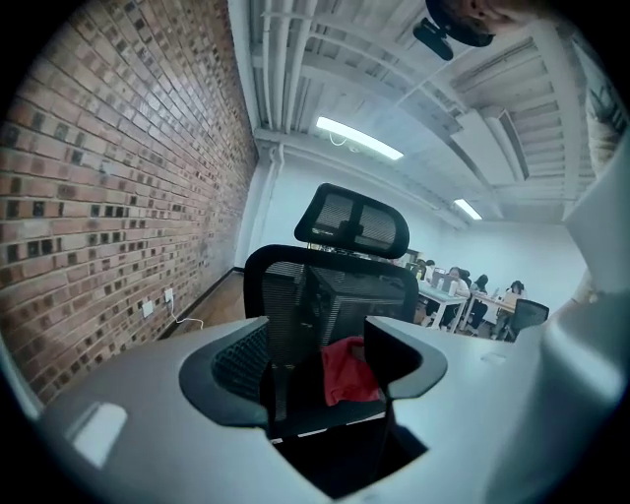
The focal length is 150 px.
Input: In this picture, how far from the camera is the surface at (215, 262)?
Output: 69.0 inches
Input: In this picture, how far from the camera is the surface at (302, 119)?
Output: 81.1 inches
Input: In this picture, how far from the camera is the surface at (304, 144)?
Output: 83.1 inches
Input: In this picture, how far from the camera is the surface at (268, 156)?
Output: 102.1 inches
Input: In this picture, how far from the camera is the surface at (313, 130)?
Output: 90.7 inches
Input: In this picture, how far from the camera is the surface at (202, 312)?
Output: 50.6 inches
